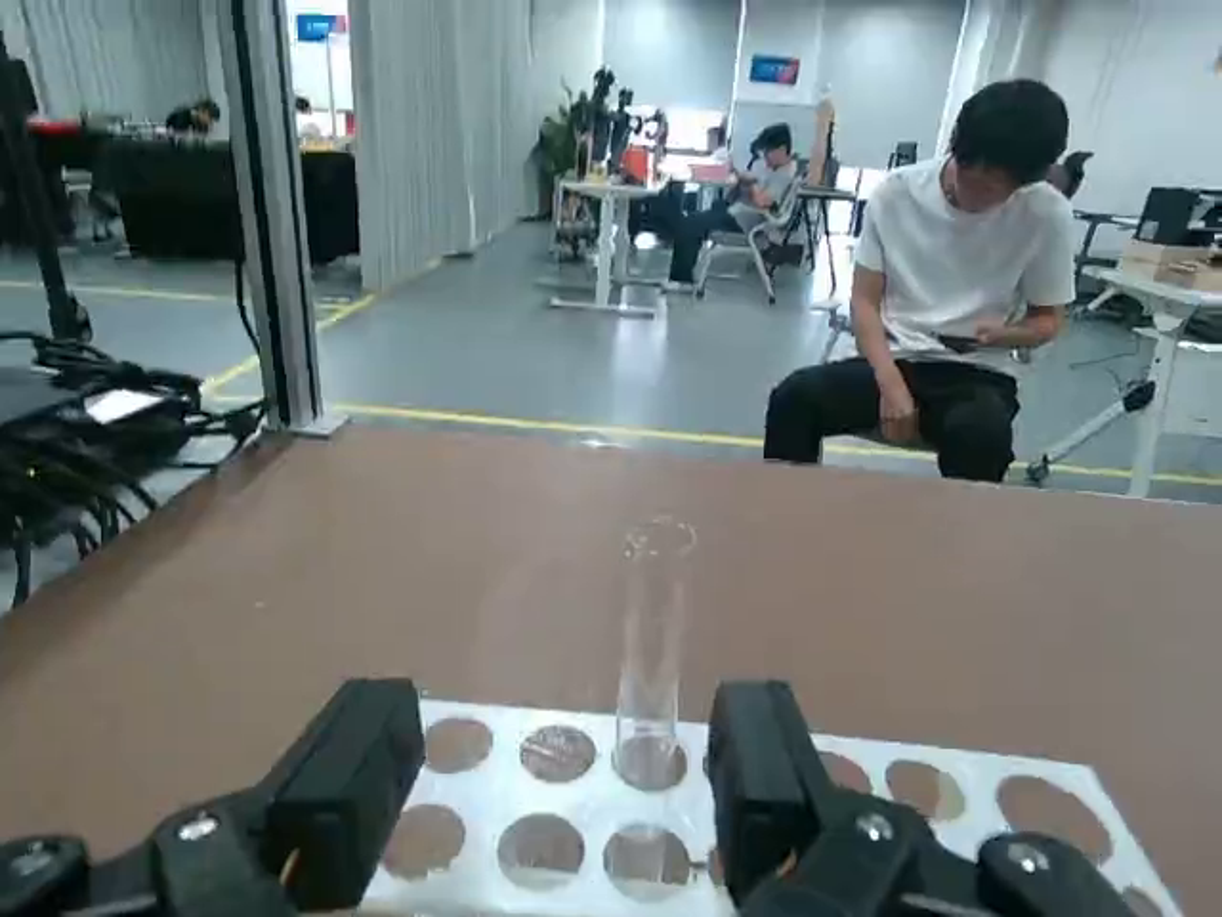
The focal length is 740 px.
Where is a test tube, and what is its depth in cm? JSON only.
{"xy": [659, 545], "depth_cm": 18.4}
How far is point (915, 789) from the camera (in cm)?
22.3
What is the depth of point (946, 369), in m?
1.628
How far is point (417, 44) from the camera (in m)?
4.657
